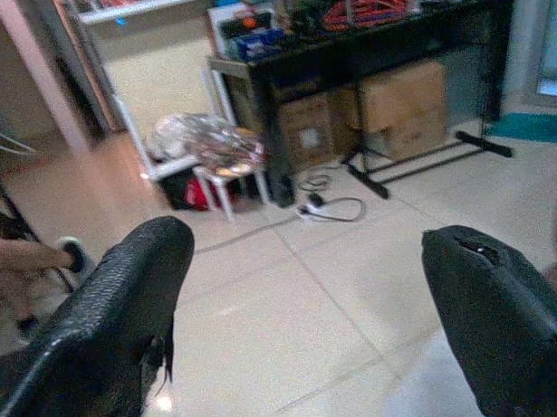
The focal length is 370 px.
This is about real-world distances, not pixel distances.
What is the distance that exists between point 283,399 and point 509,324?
1.047 m

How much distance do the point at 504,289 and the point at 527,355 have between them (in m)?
0.011

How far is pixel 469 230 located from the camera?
96 millimetres

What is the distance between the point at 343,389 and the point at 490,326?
3.362ft

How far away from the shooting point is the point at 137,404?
6.8 centimetres

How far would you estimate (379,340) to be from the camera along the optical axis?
3.502ft

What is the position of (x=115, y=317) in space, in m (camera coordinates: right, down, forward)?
(-0.027, 0.018, 0.061)

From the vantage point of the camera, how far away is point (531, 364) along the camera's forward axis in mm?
61

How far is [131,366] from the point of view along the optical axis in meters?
0.065

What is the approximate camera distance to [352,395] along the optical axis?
3.152 ft

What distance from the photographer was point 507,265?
0.070m

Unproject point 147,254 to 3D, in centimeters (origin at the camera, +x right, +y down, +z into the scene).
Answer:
(-2.6, 0.9, 7.4)

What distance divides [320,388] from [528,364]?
3.412 feet

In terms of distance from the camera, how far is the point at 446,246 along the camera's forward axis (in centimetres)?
8.5

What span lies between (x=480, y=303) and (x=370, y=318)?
3.726 ft

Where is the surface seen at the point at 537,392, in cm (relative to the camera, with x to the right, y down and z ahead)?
(4.3, 3.0, 6.1)

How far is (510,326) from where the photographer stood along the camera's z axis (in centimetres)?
6.6
